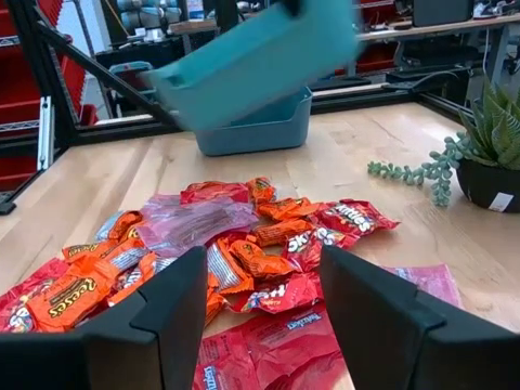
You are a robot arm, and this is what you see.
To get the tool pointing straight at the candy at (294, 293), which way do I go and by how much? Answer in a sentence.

The planar move that aligns the end effector with the candy at (294, 293) is 1.4 inches right and 4.2 inches down.

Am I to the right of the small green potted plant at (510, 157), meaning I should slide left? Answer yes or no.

No

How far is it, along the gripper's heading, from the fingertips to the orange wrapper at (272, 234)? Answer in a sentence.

Along the tool axis, the orange wrapper at (272, 234) sits beyond the tool tip by 8.2 inches.

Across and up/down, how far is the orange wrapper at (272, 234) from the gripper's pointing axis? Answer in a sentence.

To center the orange wrapper at (272, 234) on the tool axis, the gripper moves 1.1 inches right and 3.8 inches down.

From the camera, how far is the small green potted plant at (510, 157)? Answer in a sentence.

Measured from the camera, the small green potted plant at (510, 157) is 12.3 inches away.

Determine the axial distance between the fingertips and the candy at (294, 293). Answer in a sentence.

Only counting the approach direction, the candy at (294, 293) is forward of the fingertip plane by 5.2 inches.

